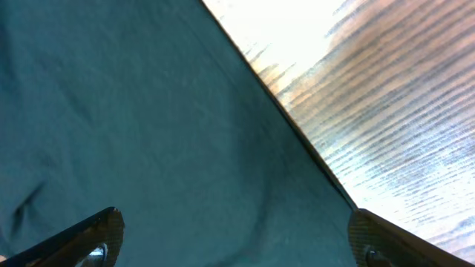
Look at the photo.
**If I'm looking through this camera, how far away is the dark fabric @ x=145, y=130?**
The camera is 21.3 cm from the dark fabric.

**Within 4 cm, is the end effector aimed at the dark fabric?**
No.

